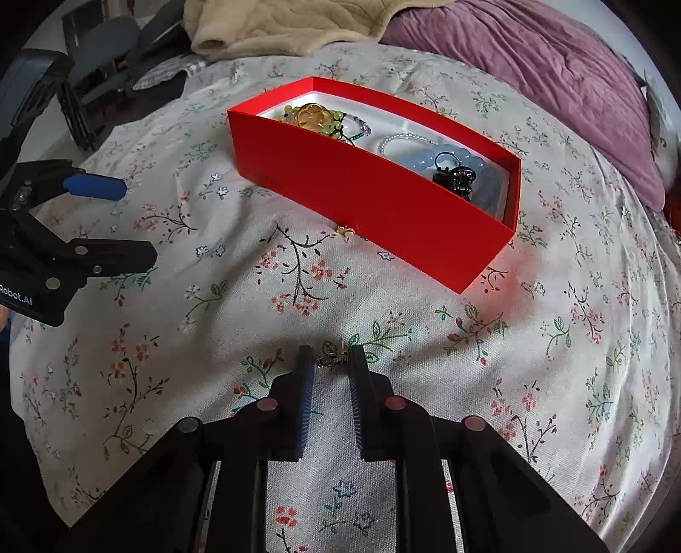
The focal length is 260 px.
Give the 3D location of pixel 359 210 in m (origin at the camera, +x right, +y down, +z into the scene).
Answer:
(0.014, -0.042, 0.140)

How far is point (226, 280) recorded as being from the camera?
5.38 inches

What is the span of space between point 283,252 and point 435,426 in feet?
0.375

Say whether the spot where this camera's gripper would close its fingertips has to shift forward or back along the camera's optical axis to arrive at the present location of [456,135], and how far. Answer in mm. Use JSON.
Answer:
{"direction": "forward", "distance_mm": 20}

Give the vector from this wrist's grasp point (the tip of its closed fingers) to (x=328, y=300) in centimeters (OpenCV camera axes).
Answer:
(-0.3, -3.0, 0.4)

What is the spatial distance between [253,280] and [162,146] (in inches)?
9.10

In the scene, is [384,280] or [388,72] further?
[388,72]

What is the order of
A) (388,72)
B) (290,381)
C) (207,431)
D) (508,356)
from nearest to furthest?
(207,431) < (290,381) < (508,356) < (388,72)

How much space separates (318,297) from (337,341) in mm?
25

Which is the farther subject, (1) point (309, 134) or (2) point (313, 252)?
(2) point (313, 252)

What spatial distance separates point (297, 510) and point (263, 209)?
0.168 m

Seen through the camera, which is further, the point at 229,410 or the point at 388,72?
the point at 388,72

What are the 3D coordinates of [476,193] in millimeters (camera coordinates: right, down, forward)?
(83, -55, 129)

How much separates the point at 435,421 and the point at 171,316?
0.136 meters

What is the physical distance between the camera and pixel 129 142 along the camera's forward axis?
9.93 inches

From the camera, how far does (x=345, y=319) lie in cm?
12.9

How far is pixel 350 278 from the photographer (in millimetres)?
139

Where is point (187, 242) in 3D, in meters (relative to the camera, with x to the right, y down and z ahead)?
(-0.093, -0.029, 0.149)

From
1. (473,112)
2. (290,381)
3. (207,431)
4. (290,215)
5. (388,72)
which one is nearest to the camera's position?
(207,431)

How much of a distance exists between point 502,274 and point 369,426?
0.136m

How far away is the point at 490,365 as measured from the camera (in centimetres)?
11.2

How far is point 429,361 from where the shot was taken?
11.8cm

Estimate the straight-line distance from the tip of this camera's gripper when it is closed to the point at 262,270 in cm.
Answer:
6.1

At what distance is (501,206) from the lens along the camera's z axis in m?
0.121

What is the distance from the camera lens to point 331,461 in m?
0.096

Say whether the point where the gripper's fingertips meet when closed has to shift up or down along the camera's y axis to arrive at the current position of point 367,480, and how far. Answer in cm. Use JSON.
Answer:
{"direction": "down", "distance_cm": 4.8}

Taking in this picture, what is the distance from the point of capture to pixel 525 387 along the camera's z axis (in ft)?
0.340
